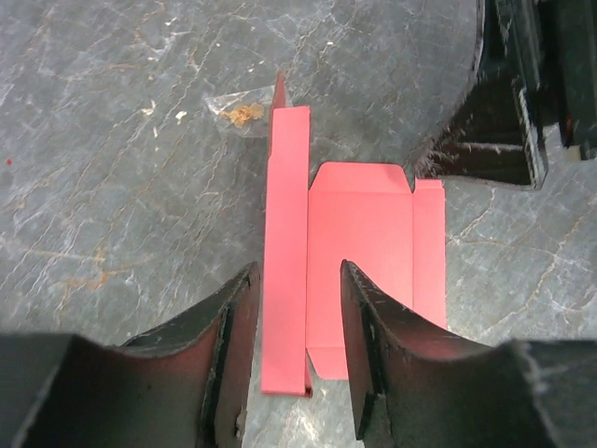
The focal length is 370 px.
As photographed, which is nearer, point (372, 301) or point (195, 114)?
point (372, 301)

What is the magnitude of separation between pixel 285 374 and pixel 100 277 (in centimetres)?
16.6

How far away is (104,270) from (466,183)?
0.925ft

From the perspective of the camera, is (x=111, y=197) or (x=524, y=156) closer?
(x=524, y=156)

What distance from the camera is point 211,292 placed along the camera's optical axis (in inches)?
10.57

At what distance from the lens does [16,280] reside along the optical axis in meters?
0.26

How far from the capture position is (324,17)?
290mm

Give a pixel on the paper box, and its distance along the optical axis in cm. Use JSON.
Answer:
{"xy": [359, 233], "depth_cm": 27.6}

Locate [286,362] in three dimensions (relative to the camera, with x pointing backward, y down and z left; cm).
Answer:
(-18.6, 7.0, 0.9)

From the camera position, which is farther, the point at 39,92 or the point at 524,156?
the point at 39,92

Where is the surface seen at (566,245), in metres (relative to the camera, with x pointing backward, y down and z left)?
(-0.283, 0.016, -0.205)

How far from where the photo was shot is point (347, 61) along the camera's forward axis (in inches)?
11.31

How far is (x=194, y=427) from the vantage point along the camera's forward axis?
0.07 metres

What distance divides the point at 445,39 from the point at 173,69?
0.22 meters

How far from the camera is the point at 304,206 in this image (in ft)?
0.63

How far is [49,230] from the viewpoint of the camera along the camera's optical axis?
0.27 meters

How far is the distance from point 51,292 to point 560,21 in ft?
1.11

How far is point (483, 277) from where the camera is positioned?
0.28 meters
